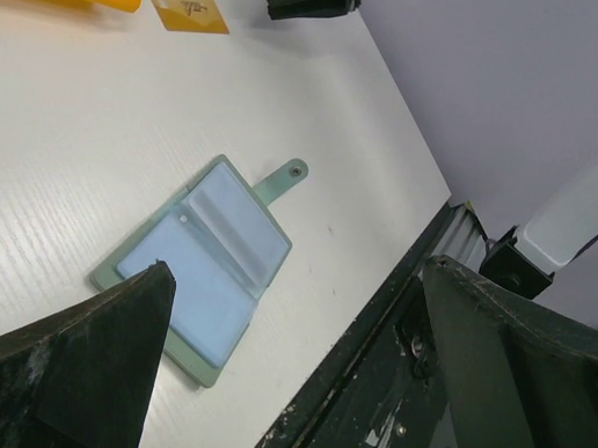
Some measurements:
Could you estimate how far the spot at pixel [356, 251] is from the camera? No need to be exact.
Answer: Roughly 19 inches from the viewpoint.
If you measured straight from the spot at pixel [425, 188] to the spot at pixel [192, 131] with a ruler, what would you get? No need to be exact.
Answer: They're about 17 inches apart.
What distance is there between the spot at pixel [560, 343] and the spot at pixel [34, 110]? No need to be exact.
Answer: Roughly 12 inches in a straight line.
Which would the camera see as farther away: the spot at pixel [425, 188] or the spot at pixel [192, 131]?
Answer: The spot at pixel [425, 188], it's more distant.
What's the depth of the spot at pixel [123, 342] in this frame? No need to be exact.
Answer: Maybe 4 inches.
What is the direct line distance between the spot at pixel [123, 342] and the spot at pixel [574, 389]? No need to be exact.
Answer: Roughly 4 inches in a straight line.
Which of the spot at pixel [560, 343] and the spot at pixel [34, 110] is the camera farther from?
Answer: It would be the spot at pixel [34, 110].
